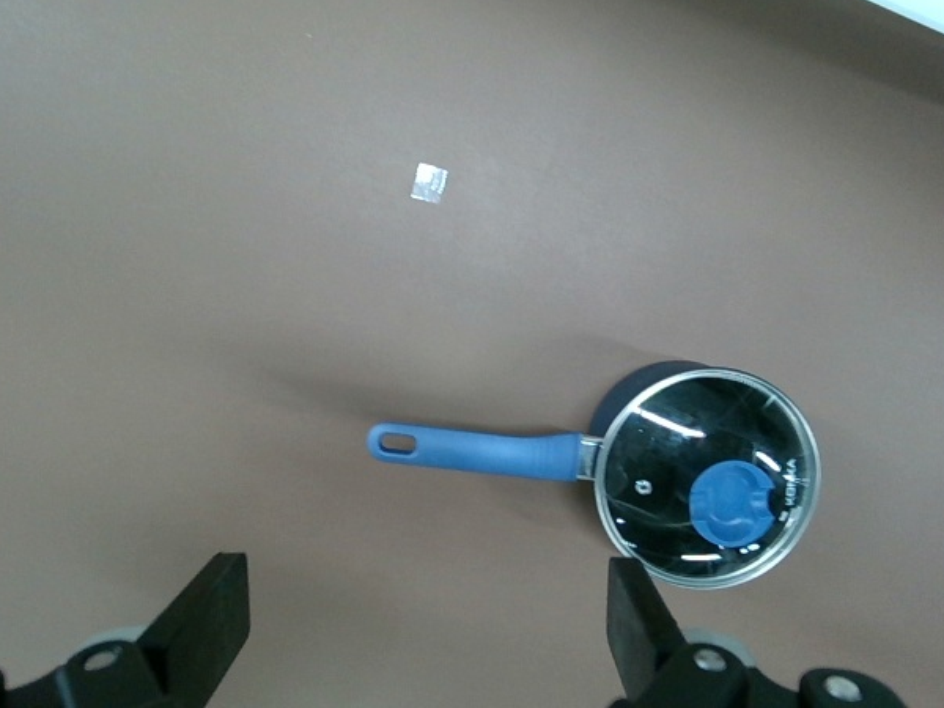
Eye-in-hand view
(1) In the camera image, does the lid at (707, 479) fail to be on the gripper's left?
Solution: Yes
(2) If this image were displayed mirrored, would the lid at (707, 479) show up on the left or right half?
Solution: Left
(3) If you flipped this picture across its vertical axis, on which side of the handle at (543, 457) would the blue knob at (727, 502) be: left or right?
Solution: Left
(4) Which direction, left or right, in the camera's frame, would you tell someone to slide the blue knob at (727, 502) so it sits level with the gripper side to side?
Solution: Left
